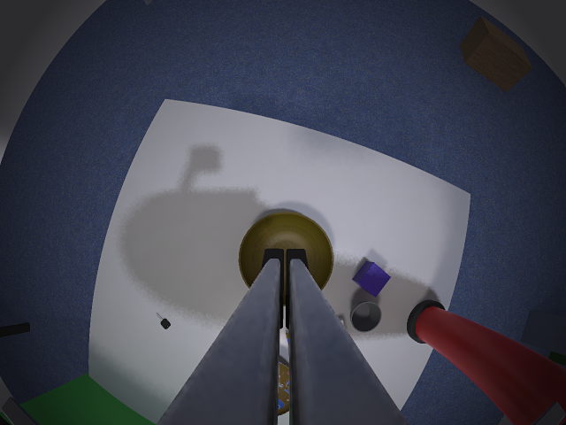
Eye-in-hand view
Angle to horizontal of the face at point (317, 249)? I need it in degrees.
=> About 43 degrees.
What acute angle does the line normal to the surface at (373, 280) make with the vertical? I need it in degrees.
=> About 0 degrees.
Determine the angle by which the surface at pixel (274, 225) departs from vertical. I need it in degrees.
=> About 42 degrees.
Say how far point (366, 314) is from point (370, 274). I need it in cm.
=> About 8.9 centimetres.
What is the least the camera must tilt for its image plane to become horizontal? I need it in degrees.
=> About 10 degrees.
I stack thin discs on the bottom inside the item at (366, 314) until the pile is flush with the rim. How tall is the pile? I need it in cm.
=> About 3.5 centimetres.
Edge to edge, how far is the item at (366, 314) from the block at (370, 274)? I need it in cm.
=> About 1.0 centimetres.
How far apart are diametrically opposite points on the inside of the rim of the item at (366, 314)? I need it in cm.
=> About 5.1 centimetres.
